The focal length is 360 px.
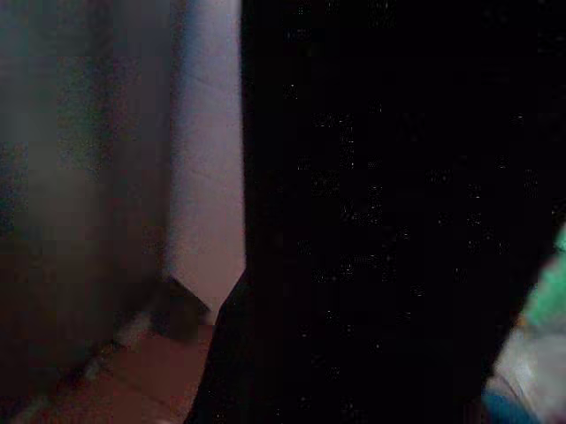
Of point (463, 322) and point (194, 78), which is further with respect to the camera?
point (194, 78)

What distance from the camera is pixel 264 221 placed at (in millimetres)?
59

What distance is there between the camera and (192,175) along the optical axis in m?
0.960

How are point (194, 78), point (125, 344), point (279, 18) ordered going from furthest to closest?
point (125, 344), point (194, 78), point (279, 18)

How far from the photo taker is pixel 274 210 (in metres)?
0.059

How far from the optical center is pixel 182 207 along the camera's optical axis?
1.014 meters

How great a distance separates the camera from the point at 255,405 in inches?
2.64

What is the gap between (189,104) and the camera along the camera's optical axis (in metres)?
0.887

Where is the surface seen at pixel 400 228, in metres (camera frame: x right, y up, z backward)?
(0.018, -0.003, -0.055)

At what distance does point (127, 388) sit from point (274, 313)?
3.301 ft

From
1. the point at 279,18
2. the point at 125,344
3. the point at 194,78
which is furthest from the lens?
the point at 125,344

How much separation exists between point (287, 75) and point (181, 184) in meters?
0.972

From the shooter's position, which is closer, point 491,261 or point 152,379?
point 491,261

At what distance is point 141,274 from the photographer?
0.953 m

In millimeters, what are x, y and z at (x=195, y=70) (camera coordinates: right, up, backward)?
(-206, 329, -847)

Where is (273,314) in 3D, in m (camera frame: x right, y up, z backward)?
(-0.002, -0.018, -0.061)

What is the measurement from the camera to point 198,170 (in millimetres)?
944

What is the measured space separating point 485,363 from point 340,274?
2.8 cm

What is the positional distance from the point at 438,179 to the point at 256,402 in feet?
0.166

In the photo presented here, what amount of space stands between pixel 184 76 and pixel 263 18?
896 millimetres

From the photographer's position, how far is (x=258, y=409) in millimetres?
67

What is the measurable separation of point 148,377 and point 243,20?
1040mm

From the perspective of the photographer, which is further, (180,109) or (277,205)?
(180,109)
